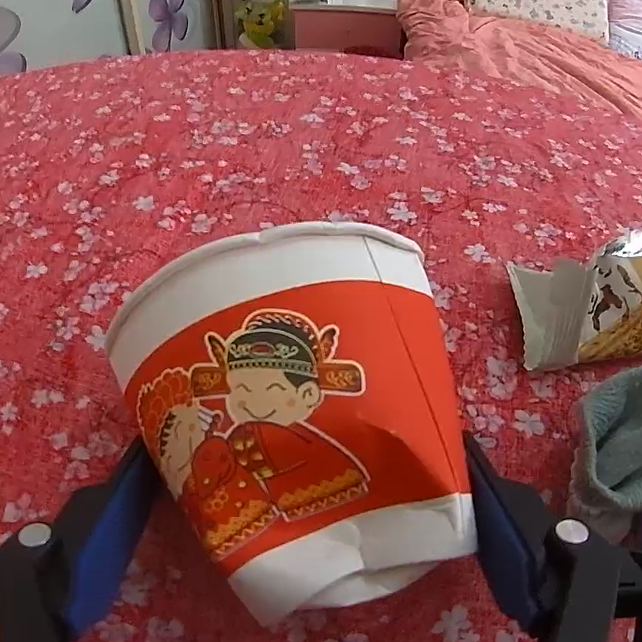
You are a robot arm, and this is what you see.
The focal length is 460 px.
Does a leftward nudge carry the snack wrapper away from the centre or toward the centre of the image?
toward the centre
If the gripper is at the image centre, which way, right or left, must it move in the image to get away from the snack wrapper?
left
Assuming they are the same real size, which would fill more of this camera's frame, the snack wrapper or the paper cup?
the paper cup
